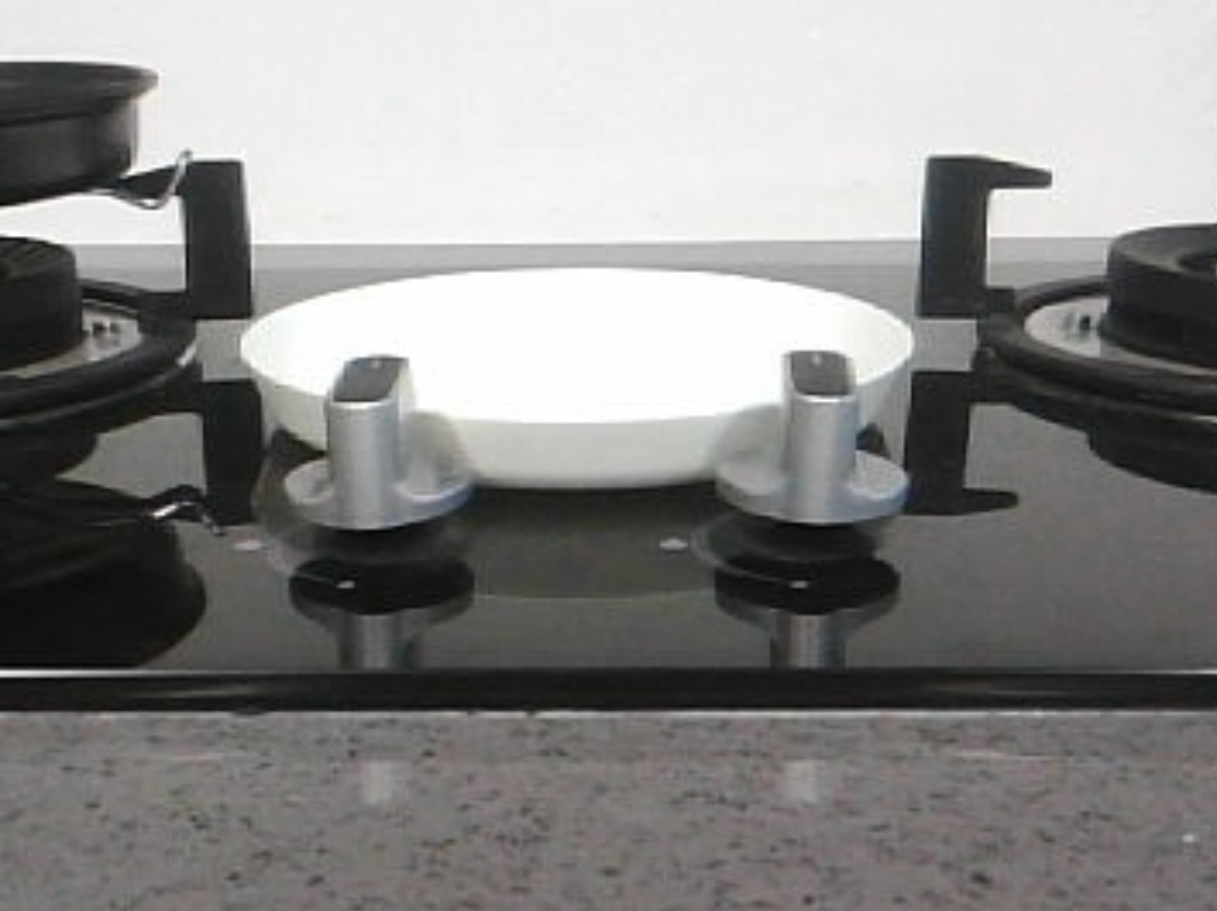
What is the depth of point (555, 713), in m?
0.312
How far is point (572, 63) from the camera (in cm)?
75.9
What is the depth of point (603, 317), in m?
0.549
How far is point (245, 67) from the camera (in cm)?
76.4
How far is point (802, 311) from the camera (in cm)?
51.5
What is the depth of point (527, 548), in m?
0.401
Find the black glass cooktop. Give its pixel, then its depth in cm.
(493, 479), 39.7 cm
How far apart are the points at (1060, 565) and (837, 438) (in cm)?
53.0
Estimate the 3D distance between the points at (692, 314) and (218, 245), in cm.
15.2
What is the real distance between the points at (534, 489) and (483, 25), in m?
0.436
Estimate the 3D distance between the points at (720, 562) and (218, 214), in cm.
22.5
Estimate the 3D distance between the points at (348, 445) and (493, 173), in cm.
47.1
